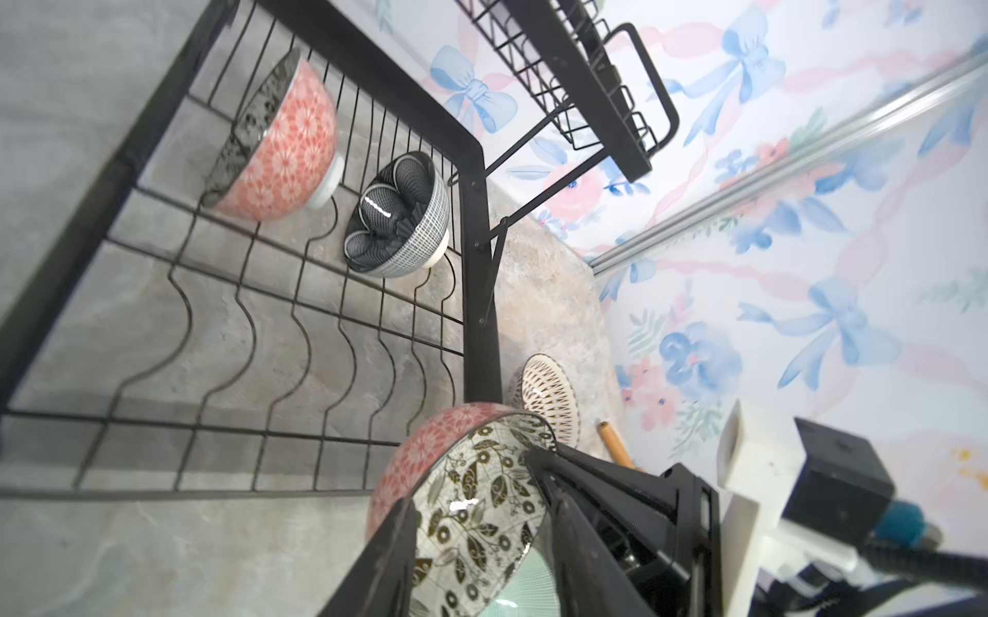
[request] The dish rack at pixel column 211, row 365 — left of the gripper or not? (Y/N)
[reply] Y
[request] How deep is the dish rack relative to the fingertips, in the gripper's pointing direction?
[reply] 0.123 m
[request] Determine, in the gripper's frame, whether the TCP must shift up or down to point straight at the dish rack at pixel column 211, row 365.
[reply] down
